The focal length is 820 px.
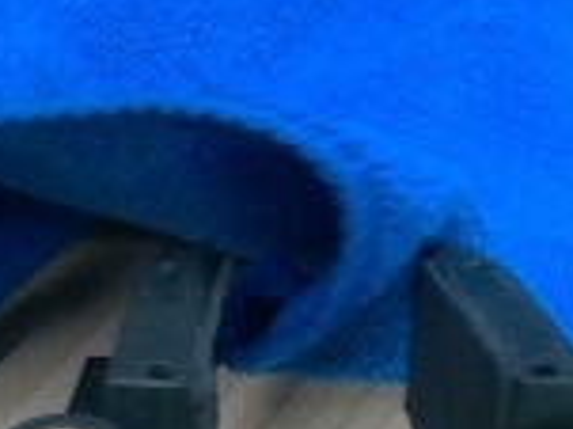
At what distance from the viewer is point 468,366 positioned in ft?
0.271

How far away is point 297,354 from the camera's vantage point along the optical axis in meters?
0.111

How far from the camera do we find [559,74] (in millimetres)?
174

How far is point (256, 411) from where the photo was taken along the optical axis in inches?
5.47

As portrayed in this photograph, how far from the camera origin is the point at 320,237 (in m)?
0.105

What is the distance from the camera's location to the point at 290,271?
11.0cm

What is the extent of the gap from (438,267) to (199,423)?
0.036 metres

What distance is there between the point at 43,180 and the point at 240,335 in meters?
0.032

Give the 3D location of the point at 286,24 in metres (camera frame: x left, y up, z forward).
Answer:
(0.000, 0.042, 0.188)

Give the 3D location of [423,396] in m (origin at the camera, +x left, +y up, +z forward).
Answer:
(-0.016, -0.021, 0.095)

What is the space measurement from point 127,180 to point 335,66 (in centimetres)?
9.4

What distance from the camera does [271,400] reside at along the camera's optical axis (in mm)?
140

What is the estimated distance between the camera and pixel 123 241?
15.2 centimetres

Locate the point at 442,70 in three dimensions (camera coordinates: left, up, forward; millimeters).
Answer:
(-31, 29, 170)

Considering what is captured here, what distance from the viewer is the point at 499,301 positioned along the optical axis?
8.7 cm
